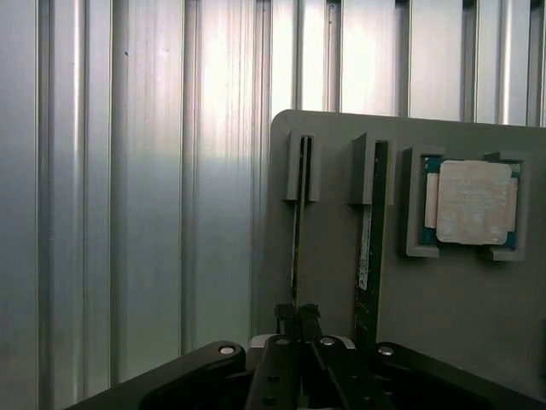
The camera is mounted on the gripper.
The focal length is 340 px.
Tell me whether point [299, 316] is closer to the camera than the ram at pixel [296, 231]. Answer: yes
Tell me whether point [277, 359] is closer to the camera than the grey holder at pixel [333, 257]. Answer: yes
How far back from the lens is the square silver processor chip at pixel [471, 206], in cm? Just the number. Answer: 17.2
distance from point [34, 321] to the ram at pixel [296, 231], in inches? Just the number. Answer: 6.1
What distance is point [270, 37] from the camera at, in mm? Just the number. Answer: 189
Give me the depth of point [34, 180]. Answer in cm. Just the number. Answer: 18.4
